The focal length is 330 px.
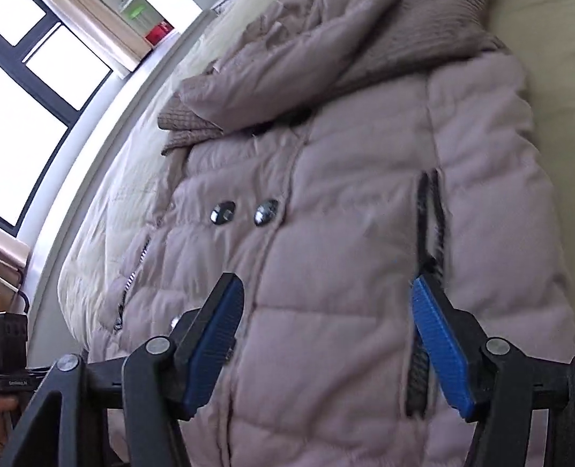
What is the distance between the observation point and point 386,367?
15.9 cm

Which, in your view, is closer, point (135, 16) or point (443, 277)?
point (443, 277)

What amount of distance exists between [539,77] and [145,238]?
1.526 ft

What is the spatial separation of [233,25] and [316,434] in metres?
0.94

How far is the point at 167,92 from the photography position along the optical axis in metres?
0.81

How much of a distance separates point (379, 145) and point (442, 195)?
7.1cm

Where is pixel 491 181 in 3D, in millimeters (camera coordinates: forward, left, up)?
(160, -114, 27)

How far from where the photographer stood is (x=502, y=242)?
5.57 inches

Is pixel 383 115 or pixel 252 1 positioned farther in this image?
pixel 252 1

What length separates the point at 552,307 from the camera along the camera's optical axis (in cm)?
11.4

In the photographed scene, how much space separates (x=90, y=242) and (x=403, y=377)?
2.236ft

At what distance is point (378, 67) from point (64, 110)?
2702mm

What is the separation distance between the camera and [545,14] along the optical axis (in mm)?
194

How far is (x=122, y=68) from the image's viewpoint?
224.3 centimetres

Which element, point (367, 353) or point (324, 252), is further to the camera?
point (324, 252)

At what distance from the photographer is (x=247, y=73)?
30.9 cm

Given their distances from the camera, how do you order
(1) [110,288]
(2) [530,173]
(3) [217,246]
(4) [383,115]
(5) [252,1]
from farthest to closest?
(5) [252,1] → (1) [110,288] → (3) [217,246] → (4) [383,115] → (2) [530,173]

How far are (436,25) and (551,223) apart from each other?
199 mm

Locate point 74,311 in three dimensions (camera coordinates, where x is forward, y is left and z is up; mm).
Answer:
(527, 410, -157)

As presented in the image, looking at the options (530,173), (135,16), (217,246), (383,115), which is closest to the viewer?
(530,173)

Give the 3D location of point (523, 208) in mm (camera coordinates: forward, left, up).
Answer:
(139, -119, 10)

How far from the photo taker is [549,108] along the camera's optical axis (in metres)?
0.17

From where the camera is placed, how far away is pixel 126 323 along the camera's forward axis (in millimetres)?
353
